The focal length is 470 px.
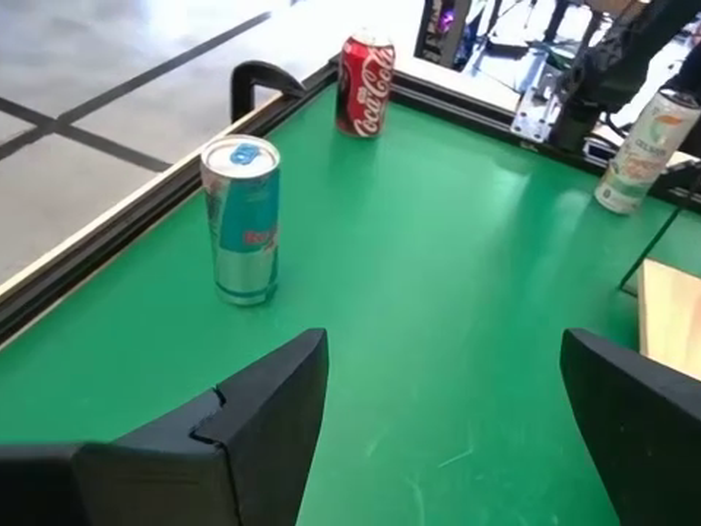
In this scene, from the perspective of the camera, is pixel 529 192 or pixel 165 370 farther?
pixel 529 192

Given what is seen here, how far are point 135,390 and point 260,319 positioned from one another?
4.17 inches

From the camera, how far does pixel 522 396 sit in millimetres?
380

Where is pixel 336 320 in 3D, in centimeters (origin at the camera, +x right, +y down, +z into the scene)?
(-1.1, 5.0, 41.7)

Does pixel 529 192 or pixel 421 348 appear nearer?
pixel 421 348

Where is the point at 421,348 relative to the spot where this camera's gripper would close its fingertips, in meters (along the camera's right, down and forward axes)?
(0.040, 0.054, 0.297)

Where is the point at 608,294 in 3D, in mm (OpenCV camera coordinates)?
(280, 34, 485)

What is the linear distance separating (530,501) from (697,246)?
1.526ft

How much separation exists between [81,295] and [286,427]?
38.6 cm

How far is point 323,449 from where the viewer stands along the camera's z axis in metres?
0.333

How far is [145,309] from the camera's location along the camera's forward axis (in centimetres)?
40.4

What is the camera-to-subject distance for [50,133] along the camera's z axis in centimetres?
197.4

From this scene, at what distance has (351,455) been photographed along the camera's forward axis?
33.1 cm

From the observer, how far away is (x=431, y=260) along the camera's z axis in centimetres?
48.8

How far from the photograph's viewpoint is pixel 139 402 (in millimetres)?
345

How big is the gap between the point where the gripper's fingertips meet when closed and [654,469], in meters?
0.048

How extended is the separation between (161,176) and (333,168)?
0.637 feet

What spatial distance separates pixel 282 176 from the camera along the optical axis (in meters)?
0.562

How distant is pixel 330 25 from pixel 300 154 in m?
2.941

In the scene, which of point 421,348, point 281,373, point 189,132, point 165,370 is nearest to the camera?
point 281,373

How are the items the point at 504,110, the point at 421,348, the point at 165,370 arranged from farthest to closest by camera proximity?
the point at 504,110
the point at 421,348
the point at 165,370

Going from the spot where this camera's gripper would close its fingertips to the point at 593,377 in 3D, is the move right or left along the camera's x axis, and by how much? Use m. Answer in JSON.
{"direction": "right", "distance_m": 0.025}

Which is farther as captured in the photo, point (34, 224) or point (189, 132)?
point (189, 132)

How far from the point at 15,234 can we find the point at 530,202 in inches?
62.54

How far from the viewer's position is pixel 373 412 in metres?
0.357

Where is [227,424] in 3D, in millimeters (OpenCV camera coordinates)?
(-16, 22, 65)

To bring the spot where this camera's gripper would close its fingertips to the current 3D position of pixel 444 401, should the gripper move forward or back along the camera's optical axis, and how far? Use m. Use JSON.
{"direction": "forward", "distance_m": 0.262}
